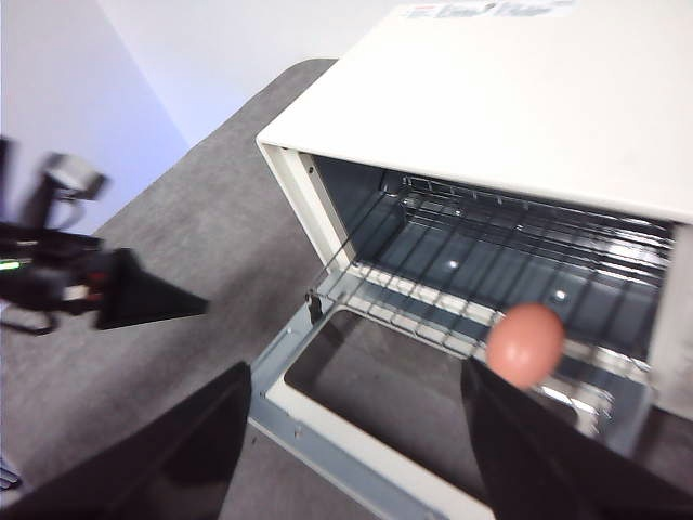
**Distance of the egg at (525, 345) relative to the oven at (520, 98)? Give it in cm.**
Estimated: 16 centimeters.

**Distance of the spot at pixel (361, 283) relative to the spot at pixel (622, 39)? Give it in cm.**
Estimated: 28 centimeters.

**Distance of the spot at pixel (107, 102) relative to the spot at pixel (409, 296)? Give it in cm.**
Estimated: 131 centimeters.

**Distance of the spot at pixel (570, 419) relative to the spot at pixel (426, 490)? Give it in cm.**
Estimated: 12 centimeters.

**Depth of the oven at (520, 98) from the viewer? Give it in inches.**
It's 12 inches away.

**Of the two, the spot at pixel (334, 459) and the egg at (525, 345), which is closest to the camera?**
The egg at (525, 345) is closer.

